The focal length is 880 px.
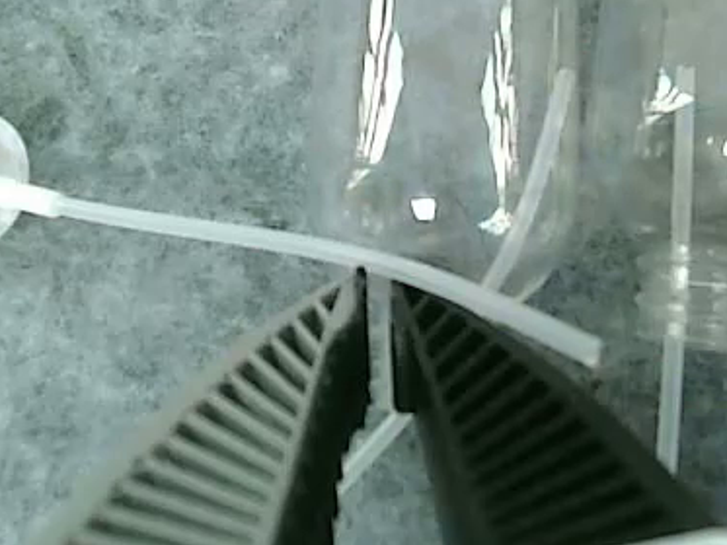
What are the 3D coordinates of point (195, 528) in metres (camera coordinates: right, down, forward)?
(-0.016, 0.024, 0.088)

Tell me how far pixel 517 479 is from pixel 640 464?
0.013 m

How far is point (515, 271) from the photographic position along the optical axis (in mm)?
159

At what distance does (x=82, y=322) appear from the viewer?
0.190 metres

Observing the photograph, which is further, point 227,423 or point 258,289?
point 258,289

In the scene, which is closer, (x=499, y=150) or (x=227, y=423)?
(x=227, y=423)

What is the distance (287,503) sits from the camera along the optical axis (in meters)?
0.091

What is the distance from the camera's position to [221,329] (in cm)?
18.7

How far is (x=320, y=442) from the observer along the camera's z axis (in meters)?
0.104

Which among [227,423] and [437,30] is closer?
[227,423]

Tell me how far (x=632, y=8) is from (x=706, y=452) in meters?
0.080

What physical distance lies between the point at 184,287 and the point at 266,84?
0.150 feet

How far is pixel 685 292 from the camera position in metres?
0.146

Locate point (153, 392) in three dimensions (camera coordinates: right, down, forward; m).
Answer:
(-0.042, 0.024, 0.187)

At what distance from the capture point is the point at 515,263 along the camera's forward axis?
158 mm

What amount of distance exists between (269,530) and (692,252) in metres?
0.092

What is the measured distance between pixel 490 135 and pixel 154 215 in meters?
0.068

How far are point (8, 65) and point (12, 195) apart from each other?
3.1 centimetres

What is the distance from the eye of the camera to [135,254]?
0.192 metres

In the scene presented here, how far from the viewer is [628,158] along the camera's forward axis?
154 millimetres

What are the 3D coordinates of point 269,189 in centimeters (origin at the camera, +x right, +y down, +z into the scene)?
(-1.8, -1.6, 17.4)
